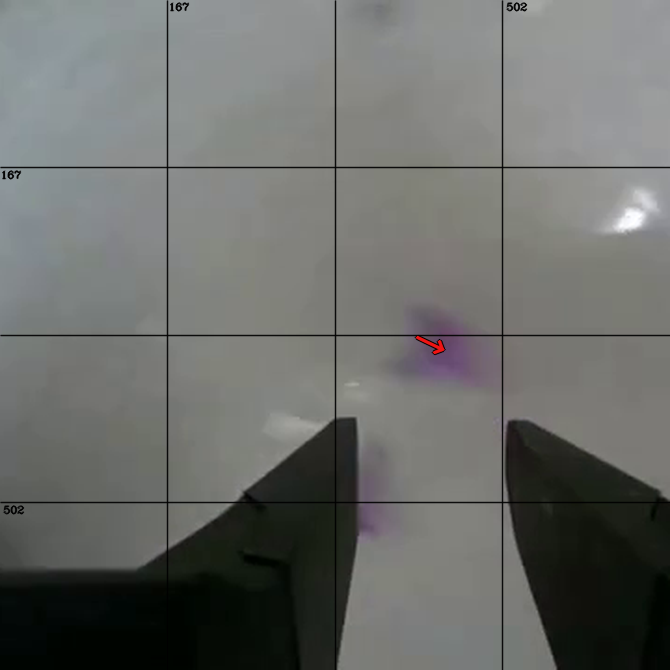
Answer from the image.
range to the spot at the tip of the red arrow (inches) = 6.7
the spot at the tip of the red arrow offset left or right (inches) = right: 0.3
